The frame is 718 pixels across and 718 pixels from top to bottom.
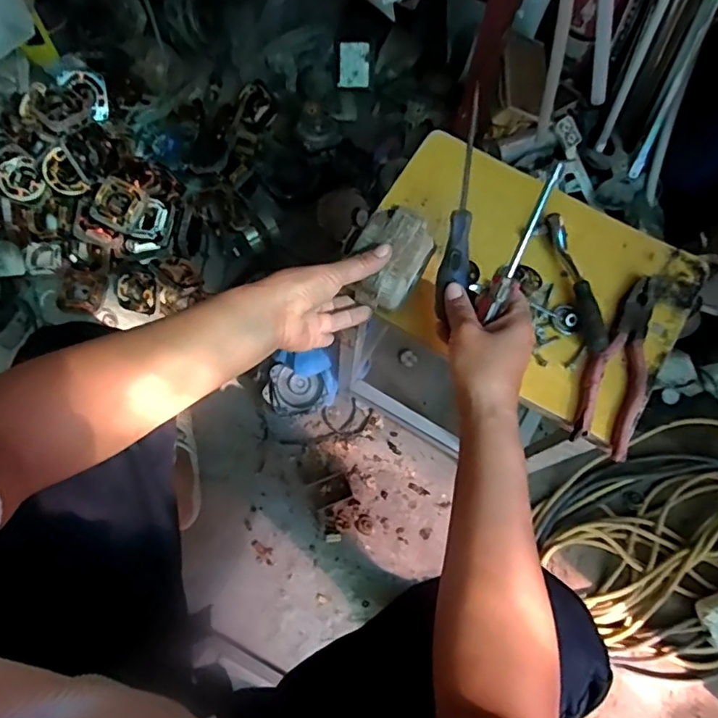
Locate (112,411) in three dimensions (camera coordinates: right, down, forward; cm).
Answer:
(-16.1, 3.5, 34.6)

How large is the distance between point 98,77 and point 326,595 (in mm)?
1025

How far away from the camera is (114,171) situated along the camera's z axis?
0.971m

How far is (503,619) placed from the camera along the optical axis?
14.14 inches

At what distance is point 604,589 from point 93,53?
133.6cm

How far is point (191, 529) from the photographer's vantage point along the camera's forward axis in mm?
887

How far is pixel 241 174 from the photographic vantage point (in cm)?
106.8

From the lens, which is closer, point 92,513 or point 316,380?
point 92,513

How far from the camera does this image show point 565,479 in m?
0.925

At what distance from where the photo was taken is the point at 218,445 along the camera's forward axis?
942mm

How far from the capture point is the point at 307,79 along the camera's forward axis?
1.164 meters

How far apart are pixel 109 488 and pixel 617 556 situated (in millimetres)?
796

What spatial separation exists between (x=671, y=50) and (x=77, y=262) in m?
1.108

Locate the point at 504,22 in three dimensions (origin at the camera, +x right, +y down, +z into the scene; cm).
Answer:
(21.5, -50.0, 85.1)

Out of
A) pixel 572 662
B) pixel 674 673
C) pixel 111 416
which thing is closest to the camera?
pixel 111 416

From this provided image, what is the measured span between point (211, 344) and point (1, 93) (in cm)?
110.9

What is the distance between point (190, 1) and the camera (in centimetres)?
111.4

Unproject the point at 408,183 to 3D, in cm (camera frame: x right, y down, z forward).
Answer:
(5.3, -19.1, 61.2)

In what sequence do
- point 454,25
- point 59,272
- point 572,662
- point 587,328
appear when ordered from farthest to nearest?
point 454,25 > point 59,272 > point 587,328 > point 572,662

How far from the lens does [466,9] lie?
1.077 m

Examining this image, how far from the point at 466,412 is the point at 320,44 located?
101.7cm

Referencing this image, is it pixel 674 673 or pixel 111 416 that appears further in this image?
pixel 674 673

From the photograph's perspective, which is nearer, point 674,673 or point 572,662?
point 572,662
